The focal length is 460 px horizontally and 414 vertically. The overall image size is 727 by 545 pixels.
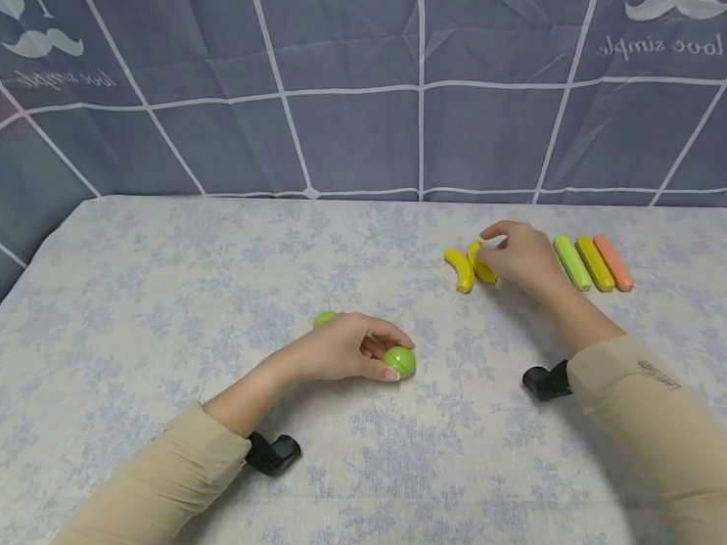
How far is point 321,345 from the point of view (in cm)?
40.2

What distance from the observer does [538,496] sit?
0.399m

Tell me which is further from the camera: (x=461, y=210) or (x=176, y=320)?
(x=461, y=210)

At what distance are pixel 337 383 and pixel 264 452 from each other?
0.377 ft

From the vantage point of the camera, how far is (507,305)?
52.9 cm

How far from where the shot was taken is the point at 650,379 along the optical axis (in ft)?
1.093

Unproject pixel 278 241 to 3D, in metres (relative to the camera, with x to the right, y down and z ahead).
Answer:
(-0.111, -0.046, 0.608)

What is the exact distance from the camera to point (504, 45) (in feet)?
1.528

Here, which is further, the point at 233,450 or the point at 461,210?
the point at 461,210

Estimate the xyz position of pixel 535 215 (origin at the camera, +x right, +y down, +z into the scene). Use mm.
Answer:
(227, -84, 613)

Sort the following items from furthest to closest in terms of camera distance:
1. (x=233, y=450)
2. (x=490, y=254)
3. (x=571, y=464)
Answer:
(x=490, y=254)
(x=571, y=464)
(x=233, y=450)

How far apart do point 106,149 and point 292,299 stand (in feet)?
1.099

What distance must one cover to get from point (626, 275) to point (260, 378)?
1.423ft

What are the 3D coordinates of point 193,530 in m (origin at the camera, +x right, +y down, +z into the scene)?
(-0.143, 0.242, 0.387)

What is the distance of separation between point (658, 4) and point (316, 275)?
0.454 meters

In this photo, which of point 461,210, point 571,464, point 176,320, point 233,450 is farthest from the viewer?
point 461,210

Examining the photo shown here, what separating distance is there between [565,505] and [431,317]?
0.751 feet

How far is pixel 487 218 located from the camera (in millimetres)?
615

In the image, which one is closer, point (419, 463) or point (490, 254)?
point (419, 463)

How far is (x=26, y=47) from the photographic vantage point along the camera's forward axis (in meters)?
0.487

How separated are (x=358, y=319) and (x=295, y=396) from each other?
0.116 meters

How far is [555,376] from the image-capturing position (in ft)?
1.376

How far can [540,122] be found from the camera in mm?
531
